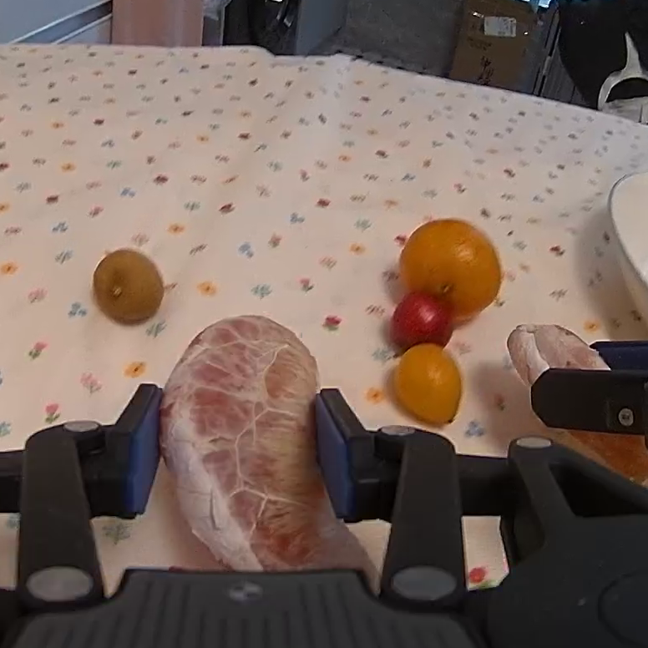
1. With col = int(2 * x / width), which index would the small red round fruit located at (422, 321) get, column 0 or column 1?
column 1
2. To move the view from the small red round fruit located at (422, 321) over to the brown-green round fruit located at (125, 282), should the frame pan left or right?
left
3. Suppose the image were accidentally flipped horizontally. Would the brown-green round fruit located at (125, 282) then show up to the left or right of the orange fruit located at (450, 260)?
right
